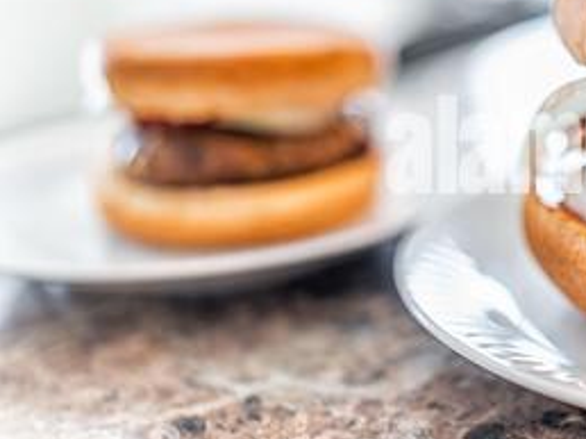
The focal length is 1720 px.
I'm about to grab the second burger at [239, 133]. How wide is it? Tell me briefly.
3.3 inches
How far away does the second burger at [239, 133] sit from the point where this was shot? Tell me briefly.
It's roughly 22.6 inches from the lens.
